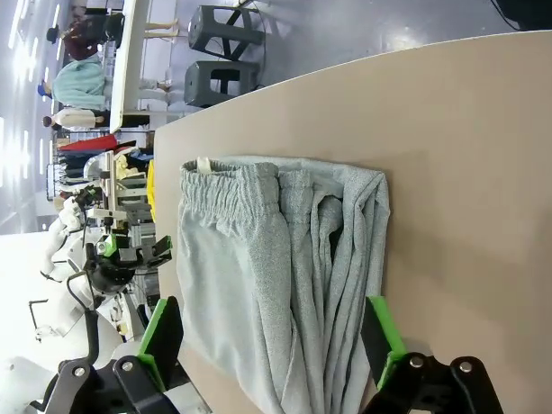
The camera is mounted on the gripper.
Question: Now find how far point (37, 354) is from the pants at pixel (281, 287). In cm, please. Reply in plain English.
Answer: Taking depth into account, the pants at pixel (281, 287) and point (37, 354) are 469.1 centimetres apart.

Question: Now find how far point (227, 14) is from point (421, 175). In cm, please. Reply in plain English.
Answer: Taking depth into account, point (421, 175) and point (227, 14) are 218.7 centimetres apart.

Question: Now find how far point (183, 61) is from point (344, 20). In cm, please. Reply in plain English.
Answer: Taking depth into account, point (344, 20) and point (183, 61) are 255.6 centimetres apart.

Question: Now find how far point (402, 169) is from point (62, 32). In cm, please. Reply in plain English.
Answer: Taking depth into account, point (62, 32) and point (402, 169) are 410.2 centimetres apart.

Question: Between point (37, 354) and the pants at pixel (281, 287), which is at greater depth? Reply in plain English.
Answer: Of point (37, 354) and the pants at pixel (281, 287), the one sitting further away is point (37, 354).

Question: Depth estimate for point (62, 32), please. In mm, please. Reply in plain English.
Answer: The camera sees point (62, 32) at a depth of 2775 millimetres.

